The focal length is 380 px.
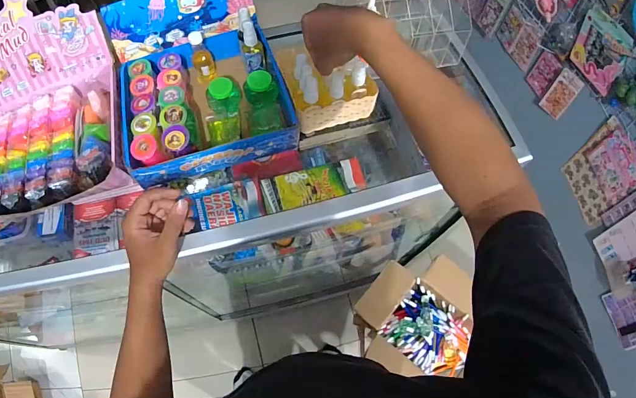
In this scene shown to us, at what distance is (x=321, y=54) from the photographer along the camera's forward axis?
453 millimetres

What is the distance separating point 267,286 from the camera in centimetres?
155.1

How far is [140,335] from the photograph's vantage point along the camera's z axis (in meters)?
0.414

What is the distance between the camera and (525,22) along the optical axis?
3.944 feet

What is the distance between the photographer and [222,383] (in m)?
1.296

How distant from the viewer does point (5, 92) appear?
0.480 metres

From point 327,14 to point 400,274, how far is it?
0.718m

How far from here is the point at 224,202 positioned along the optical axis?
72.3 centimetres

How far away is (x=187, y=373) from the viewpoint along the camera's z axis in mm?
1293

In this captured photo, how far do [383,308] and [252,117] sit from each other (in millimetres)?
621

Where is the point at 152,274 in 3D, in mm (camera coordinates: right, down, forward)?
(-200, 96, 427)

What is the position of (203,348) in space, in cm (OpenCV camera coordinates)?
(-42.0, 58.7, 134.7)

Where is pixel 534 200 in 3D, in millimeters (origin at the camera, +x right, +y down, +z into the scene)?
(215, 4, 328)

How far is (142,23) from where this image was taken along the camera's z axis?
1.673 feet
